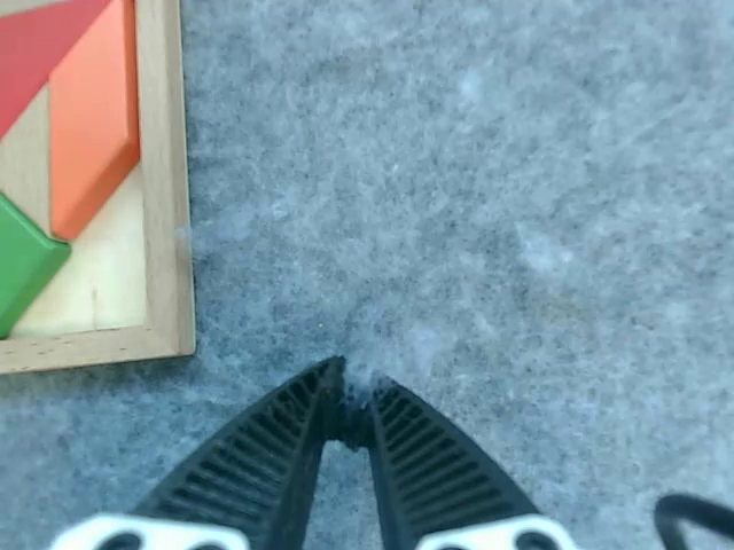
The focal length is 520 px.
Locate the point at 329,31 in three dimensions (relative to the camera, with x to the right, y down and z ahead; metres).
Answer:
(-0.015, -0.070, 0.150)

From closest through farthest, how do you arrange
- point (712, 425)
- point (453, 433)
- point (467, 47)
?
1. point (453, 433)
2. point (712, 425)
3. point (467, 47)

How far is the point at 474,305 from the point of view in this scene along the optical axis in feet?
0.44

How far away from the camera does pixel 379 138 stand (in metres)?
0.14

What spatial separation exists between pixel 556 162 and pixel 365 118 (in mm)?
53

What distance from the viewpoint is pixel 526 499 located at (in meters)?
0.08

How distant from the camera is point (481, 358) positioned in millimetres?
132

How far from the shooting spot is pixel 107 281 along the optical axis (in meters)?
0.15

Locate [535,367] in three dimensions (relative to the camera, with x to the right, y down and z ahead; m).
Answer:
(0.038, 0.023, 0.130)

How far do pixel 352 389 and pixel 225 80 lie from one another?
0.319 ft

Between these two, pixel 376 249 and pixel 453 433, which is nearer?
pixel 453 433

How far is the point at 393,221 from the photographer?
0.14 m

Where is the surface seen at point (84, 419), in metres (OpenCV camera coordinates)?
(-0.085, 0.041, 0.148)

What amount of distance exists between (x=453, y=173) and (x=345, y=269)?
0.04m

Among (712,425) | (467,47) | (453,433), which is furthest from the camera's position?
(467,47)

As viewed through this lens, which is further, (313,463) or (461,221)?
(461,221)

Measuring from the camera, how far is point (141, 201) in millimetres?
151

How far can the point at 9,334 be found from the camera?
0.500 feet

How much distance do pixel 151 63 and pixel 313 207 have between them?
0.208 ft

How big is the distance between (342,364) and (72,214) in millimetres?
88

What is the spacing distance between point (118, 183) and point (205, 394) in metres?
0.07

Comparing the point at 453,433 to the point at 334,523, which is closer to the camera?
the point at 453,433

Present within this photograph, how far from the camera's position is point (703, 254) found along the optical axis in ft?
0.41
